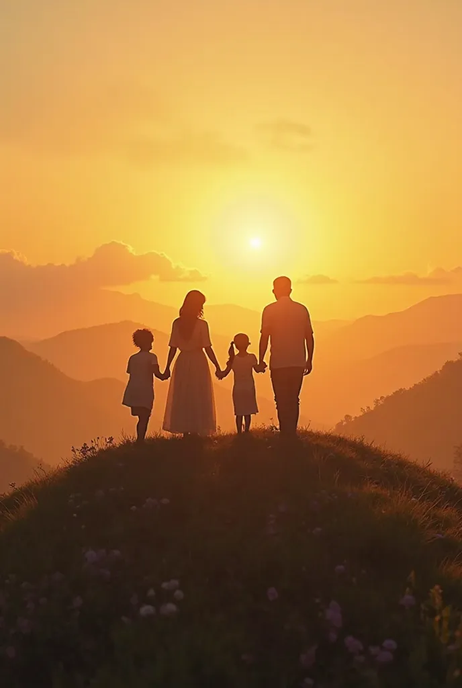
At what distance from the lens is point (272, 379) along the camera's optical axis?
14953mm

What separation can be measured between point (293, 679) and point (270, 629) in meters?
0.67

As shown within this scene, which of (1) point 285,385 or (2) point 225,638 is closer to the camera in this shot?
(2) point 225,638

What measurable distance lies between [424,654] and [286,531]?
2613mm

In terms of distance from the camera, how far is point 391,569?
7.40 meters

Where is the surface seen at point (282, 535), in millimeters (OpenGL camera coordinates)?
(588, -2185, -7891)

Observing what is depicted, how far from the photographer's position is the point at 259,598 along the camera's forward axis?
6730 millimetres

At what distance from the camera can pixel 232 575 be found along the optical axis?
6961 mm

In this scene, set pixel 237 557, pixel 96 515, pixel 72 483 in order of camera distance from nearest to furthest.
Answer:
pixel 237 557 → pixel 96 515 → pixel 72 483

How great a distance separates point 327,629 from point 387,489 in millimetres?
5079

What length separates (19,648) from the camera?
626 cm

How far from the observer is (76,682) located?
5793 millimetres

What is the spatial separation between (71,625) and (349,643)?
8.28 feet

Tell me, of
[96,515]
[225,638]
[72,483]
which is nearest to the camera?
[225,638]

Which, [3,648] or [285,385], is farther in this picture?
[285,385]

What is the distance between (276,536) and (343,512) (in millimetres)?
1211

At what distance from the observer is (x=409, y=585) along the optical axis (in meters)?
6.99

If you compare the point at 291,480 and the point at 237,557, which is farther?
the point at 291,480

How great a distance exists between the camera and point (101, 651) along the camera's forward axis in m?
6.12

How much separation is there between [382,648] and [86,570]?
3.09m

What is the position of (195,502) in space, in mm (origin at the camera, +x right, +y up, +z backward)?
(-476, -2106, -9148)

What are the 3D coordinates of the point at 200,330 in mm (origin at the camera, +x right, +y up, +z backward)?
(-644, 290, -14547)

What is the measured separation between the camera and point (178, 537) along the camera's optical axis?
8109 mm
